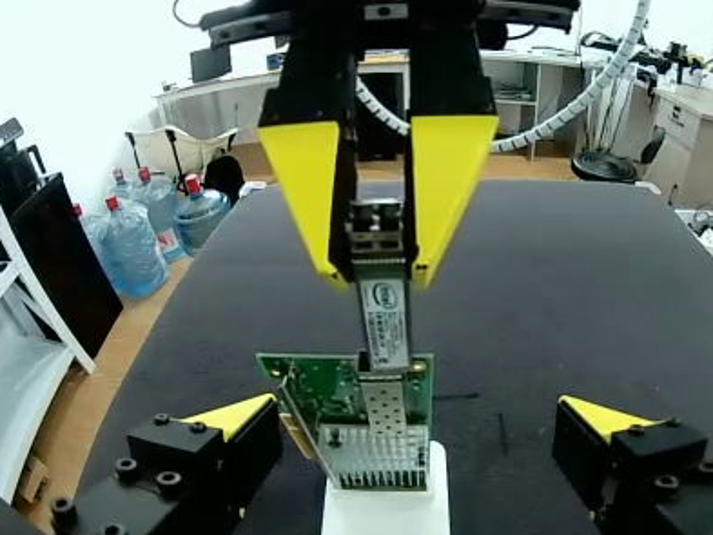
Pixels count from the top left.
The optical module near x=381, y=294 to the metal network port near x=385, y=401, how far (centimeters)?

5.2 cm

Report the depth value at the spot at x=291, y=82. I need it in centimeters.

12.5 cm

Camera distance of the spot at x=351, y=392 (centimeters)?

14.6 cm

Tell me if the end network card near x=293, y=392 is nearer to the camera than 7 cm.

no

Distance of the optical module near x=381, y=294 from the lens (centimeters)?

11.7 cm

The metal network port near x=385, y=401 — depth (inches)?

5.6 in

